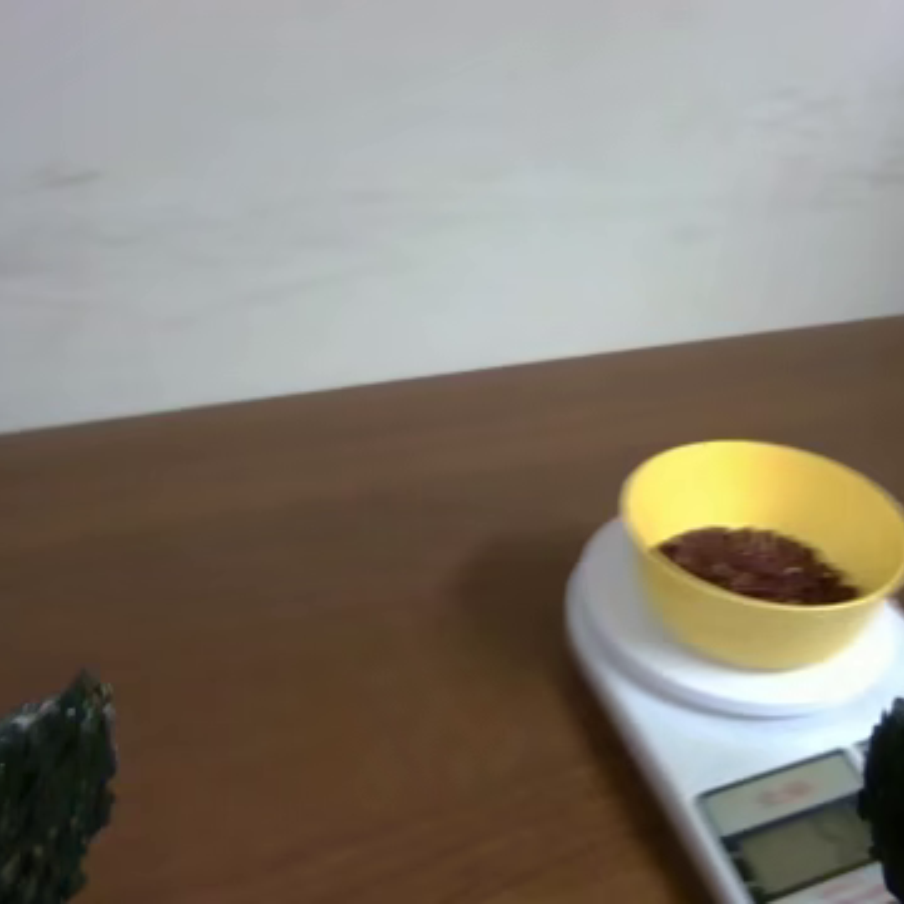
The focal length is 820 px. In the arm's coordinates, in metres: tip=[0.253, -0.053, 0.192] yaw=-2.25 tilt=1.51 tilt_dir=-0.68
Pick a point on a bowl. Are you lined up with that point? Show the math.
Bowl: at (729, 480)
Going straight down, the gripper lands: below the picture
Offset right in the picture: about 0.108 m
Offset up in the picture: about 0.275 m
Picture right, in the arm's axes = (cos(yaw), sin(yaw)) = (cos(-2.25), sin(-2.25)) = (-0.628, -0.778)
Picture up, in the arm's axes = (-sin(yaw), cos(yaw)) = (0.778, -0.628)
Move = offset right * picture right + offset up * picture up = 0.108 * (-0.628, -0.778) + 0.275 * (0.778, -0.628) = (0.146, -0.257) m
New position = tip + move = (0.253, -0.053) + (0.146, -0.257) = (0.399, -0.310) m
Distance to move = sqrt(0.146^2 + (-0.257)^2) = 0.296 m
Lined up (within 0.02 m)? 0.296 >= 0.02, so no
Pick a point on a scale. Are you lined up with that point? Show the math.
Scale: at (744, 739)
Going straight down, the gripper lands: below the picture
Offset right in the picture: about 0.093 m
Offset up in the picture: about 0.157 m
Picture right, in the arm's axes = (cos(yaw), sin(yaw)) = (cos(-2.25), sin(-2.25)) = (-0.628, -0.778)
Picture up, in the arm's axes = (-sin(yaw), cos(yaw)) = (0.778, -0.628)
Move = offset right * picture right + offset up * picture up = 0.093 * (-0.628, -0.778) + 0.157 * (0.778, -0.628) = (0.064, -0.171) m
New position = tip + move = (0.253, -0.053) + (0.064, -0.171) = (0.317, -0.224) m
Distance to move = sqrt(0.064^2 + (-0.171)^2) = 0.183 m
Lined up (within 0.02 m)? 0.183 >= 0.02, so no
